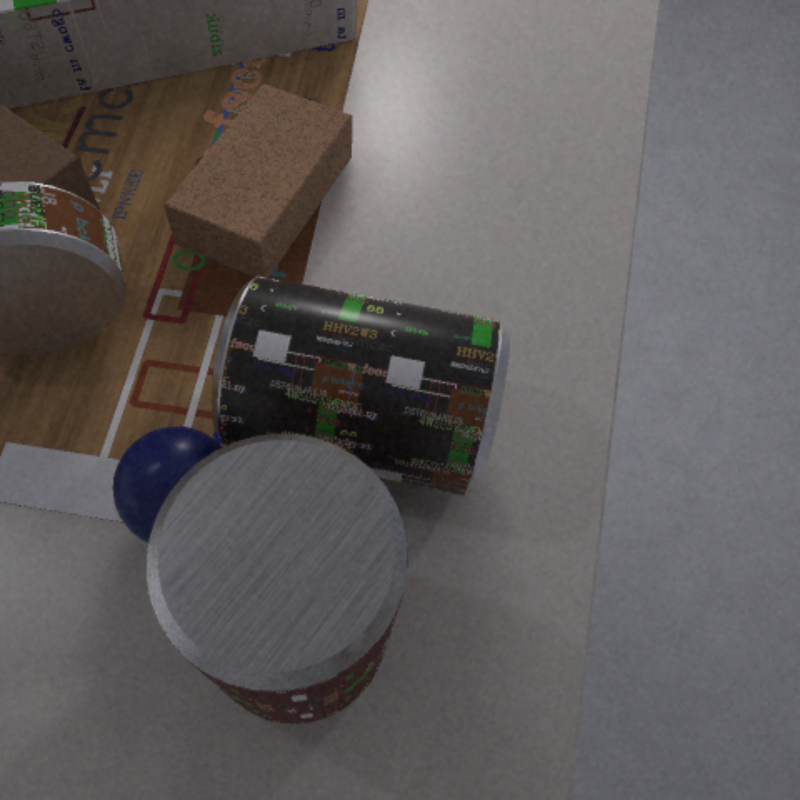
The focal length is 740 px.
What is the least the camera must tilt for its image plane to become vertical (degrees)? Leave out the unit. 62
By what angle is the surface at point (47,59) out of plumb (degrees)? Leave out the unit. 0
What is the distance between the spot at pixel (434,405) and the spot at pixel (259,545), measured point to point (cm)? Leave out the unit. 9.6
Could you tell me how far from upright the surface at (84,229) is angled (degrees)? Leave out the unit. 37
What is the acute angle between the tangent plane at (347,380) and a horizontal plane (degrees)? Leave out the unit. 28
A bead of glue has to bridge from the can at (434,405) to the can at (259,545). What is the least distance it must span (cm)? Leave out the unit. 2.2
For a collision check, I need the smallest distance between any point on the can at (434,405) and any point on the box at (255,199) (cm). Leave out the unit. 3.5
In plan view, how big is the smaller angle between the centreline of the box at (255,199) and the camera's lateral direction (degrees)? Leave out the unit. 65
